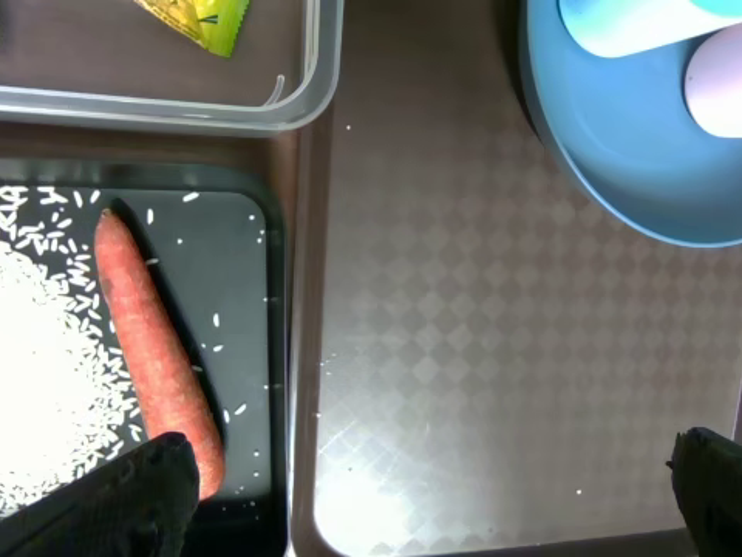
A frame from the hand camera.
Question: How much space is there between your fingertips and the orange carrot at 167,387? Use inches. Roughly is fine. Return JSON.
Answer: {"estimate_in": 7}

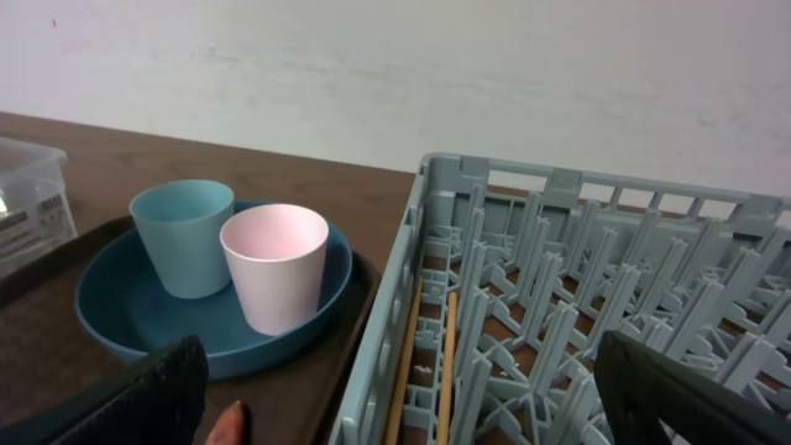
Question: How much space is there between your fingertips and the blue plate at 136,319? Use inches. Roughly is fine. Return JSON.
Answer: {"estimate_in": 12}

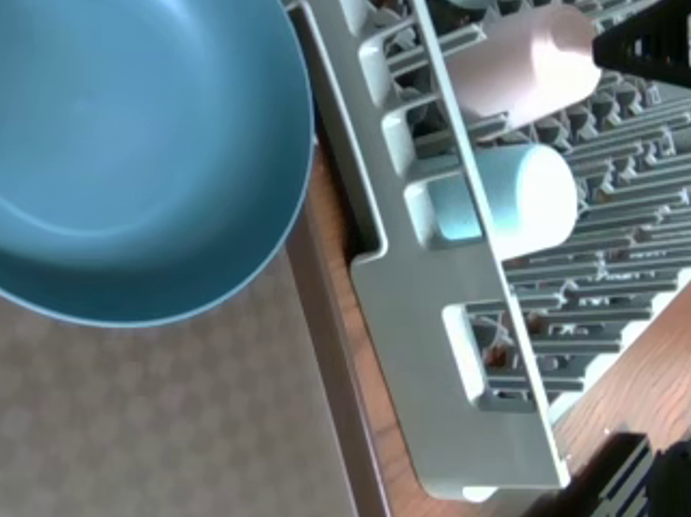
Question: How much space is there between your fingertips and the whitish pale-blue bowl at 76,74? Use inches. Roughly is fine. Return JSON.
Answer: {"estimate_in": 11}

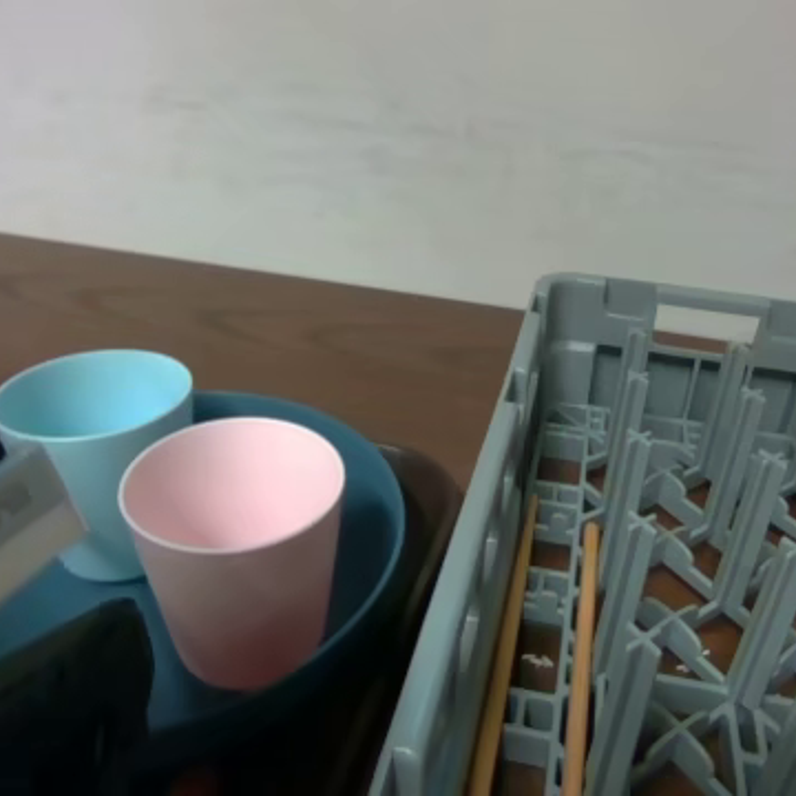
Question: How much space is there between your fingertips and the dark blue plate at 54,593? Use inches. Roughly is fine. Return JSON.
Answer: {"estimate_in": 11}

